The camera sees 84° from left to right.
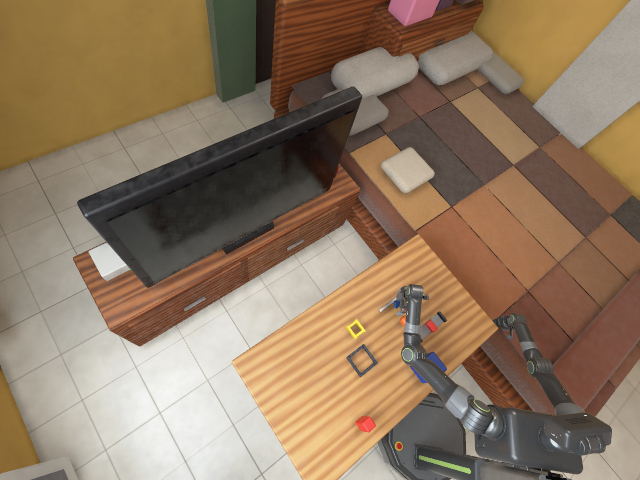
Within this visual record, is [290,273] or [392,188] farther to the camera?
[290,273]

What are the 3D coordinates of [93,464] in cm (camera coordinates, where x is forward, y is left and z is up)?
(206.8, 131.1, -130.0)

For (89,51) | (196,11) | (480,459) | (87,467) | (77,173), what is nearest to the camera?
(480,459)

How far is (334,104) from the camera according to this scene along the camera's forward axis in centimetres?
161.3

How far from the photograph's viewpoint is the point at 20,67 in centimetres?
224.6

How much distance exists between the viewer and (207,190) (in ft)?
4.88

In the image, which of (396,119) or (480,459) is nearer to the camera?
(480,459)

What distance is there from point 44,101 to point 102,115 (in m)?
0.40

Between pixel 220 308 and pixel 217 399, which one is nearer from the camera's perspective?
pixel 217 399

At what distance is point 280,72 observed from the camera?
8.963 feet

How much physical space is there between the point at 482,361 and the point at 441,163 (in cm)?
146.6

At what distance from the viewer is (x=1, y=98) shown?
2.32 m

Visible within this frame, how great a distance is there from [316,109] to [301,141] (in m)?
0.15

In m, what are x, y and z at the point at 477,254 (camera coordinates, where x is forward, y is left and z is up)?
(2.452, -1.081, -0.100)

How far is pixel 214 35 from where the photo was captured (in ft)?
8.93

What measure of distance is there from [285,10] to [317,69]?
69.1 cm

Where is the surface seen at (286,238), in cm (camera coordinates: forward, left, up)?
(235.4, 22.1, 1.0)

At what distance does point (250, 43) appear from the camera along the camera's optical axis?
9.678 ft

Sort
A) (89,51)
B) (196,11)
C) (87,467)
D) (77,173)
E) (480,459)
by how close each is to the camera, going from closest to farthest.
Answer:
(480,459) → (87,467) → (89,51) → (196,11) → (77,173)

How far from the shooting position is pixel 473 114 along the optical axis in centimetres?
304.4

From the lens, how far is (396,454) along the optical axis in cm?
212.3

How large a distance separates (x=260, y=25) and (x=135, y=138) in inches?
56.16

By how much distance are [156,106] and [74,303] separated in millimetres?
1745
